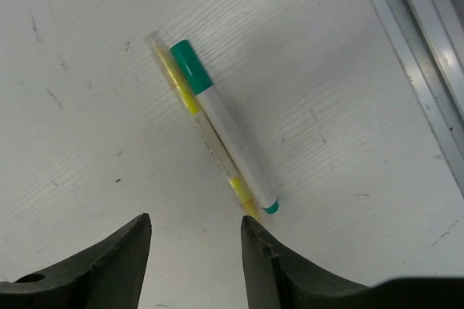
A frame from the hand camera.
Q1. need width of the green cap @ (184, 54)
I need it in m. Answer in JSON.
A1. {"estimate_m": 0.012}

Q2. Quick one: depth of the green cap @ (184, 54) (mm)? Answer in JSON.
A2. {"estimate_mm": 182}

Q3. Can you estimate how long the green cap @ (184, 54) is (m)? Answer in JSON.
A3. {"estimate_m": 0.030}

